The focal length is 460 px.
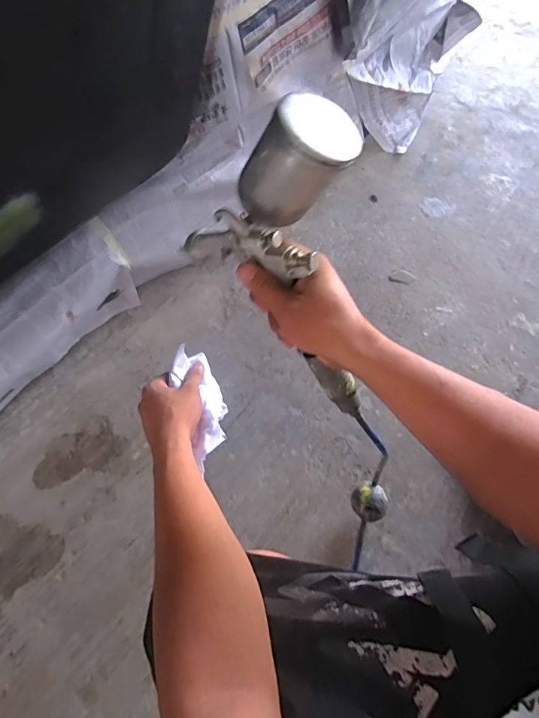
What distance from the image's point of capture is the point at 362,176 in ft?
3.713

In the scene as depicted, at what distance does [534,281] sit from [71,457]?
1.023 metres

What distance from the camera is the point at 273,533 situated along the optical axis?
84.7cm

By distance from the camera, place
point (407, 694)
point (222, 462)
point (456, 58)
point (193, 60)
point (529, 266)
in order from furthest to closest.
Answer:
point (456, 58) → point (529, 266) → point (222, 462) → point (193, 60) → point (407, 694)

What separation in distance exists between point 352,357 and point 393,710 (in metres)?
0.284

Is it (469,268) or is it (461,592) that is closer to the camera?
(461,592)

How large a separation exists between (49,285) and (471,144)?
43.44 inches

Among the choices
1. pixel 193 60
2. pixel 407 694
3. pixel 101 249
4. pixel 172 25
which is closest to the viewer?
pixel 407 694

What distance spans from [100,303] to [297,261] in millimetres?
611

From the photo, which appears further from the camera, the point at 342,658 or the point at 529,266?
the point at 529,266

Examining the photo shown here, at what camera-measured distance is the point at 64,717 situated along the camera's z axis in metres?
0.764

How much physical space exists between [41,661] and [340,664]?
0.569 metres

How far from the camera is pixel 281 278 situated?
0.395 m

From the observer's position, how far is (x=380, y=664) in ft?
1.461

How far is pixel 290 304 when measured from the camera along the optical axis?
1.267 ft

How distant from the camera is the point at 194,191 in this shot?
31.85 inches

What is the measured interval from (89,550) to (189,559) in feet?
1.584

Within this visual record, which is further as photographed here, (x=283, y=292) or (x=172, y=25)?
(x=172, y=25)

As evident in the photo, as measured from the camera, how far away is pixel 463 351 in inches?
37.53

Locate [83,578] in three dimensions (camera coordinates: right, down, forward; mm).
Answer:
(-312, 350, 833)

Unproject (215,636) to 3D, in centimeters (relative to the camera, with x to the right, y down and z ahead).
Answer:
(-4.4, 20.8, 40.4)

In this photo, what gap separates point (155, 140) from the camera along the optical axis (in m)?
0.669

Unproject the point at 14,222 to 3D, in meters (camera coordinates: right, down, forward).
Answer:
(-0.345, -0.186, 0.581)
